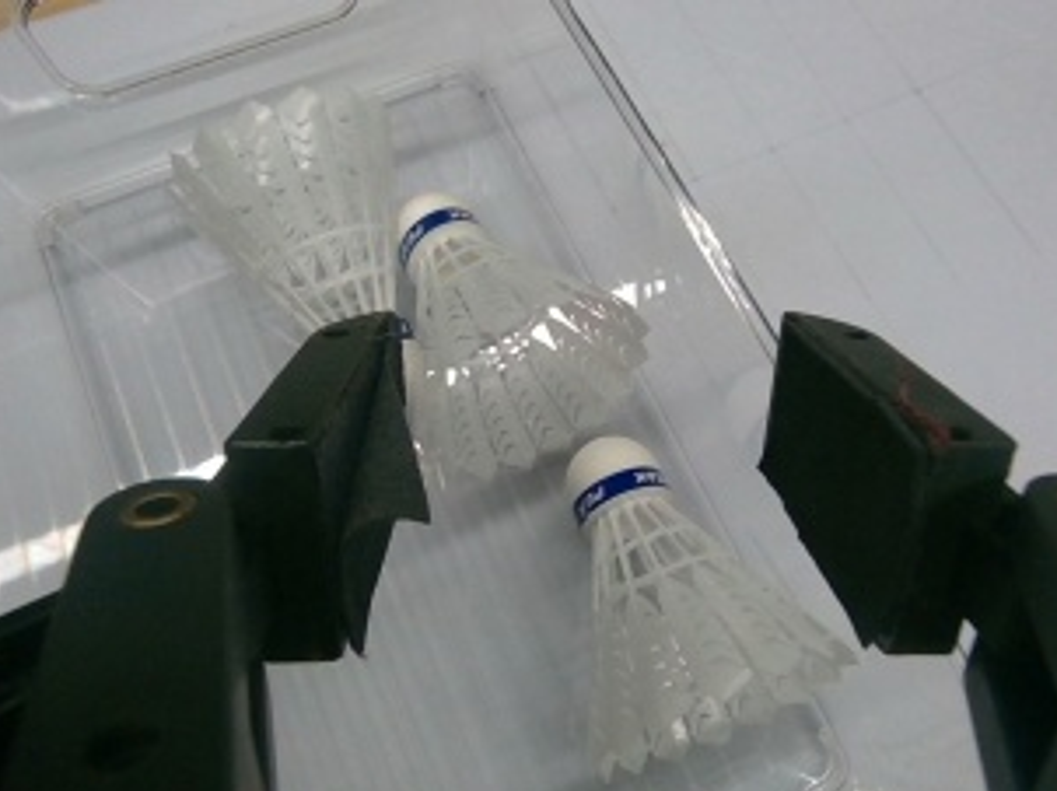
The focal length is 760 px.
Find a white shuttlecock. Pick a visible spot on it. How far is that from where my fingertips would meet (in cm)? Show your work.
Where the fingertips would meet: at (584, 388), depth ≈ 10.8 cm
White shuttlecock: at (285, 176), depth ≈ 18.6 cm
Ahead = object depth - fingertip depth = 18.6 - 10.8 = 7.8 cm
Right of the fingertips ≈ -7.0 cm
Down from the fingertips ≈ -5.5 cm
Total distance = √(ahead² + right² + down²) = √(7.8² + (-7.0)² + (-5.5)²) = 11.8 cm
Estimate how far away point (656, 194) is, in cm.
24.9
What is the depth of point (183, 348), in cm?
22.7
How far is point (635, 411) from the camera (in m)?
0.226
